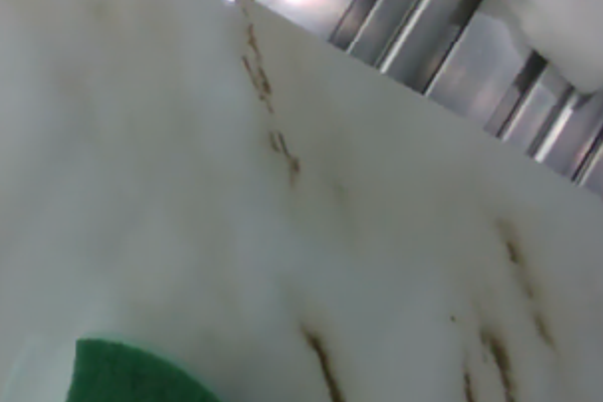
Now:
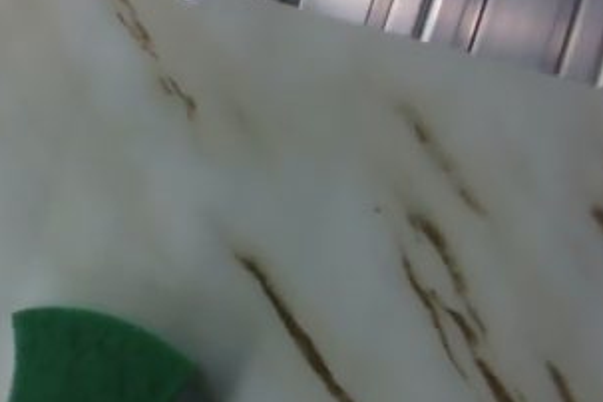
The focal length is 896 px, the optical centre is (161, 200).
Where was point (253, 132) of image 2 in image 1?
[350, 211]
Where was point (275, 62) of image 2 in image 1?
[388, 147]
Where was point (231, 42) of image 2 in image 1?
[350, 116]
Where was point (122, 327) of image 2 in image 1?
[185, 382]
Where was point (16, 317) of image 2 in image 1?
[81, 345]
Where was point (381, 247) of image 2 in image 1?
[446, 355]
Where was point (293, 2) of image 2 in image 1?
[420, 91]
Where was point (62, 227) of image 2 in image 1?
[137, 260]
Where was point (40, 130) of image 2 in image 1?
[138, 156]
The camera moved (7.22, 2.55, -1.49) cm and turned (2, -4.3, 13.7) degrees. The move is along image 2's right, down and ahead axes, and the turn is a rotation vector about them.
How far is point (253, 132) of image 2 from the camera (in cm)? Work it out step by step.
In image 1: (350, 211)
Lens distortion: small
Corrected for the turn = (350, 211) rotated by (-2, 4.3, -13.7) degrees = (422, 188)
Shift in x = 422 - 253 = 169 px
Pixels from centre = 422 - 161 = 261 px
Depth = (focal length · move right - pixels from centre · move ahead) / shift = (896 · 7.22 - 261 · (-1.49)) / 169 = (6469.12 - (-388.89)) / 169 = 6858.01 / 169 = 40.6 cm
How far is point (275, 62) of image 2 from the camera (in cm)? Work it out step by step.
In image 1: (388, 147)
Lens distortion: small
Corrected for the turn = (388, 147) rotated by (-2, 4.3, -13.7) degrees = (444, 116)
Shift in x = 444 - 275 = 169 px
Pixels from centre = 444 - 161 = 283 px
Depth = (focal length · move right - pixels from centre · move ahead) / shift = (896 · 7.22 - 283 · (-1.49)) / 169 = (6469.12 - (-421.67)) / 169 = 6890.79 / 169 = 40.8 cm
